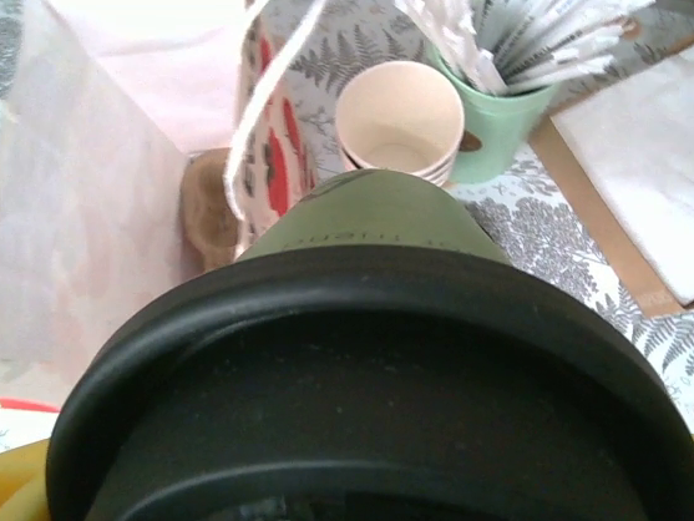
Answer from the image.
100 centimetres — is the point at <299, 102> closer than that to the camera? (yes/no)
Yes.
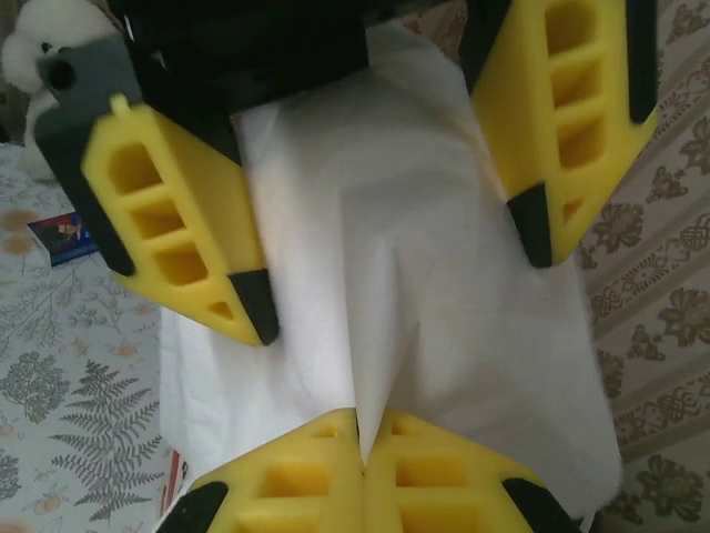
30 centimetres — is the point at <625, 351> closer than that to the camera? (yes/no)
No.
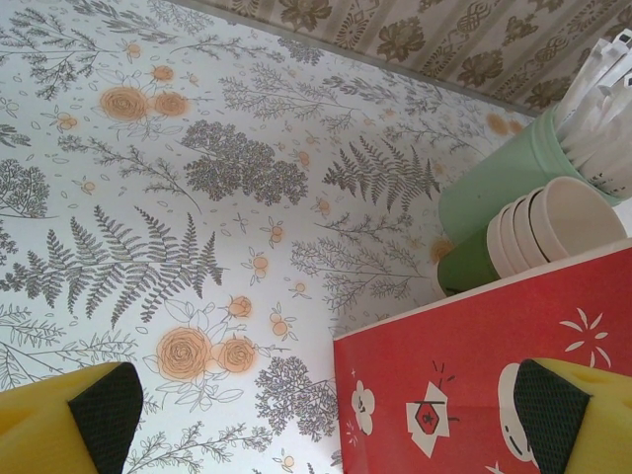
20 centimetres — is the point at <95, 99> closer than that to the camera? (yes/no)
No.
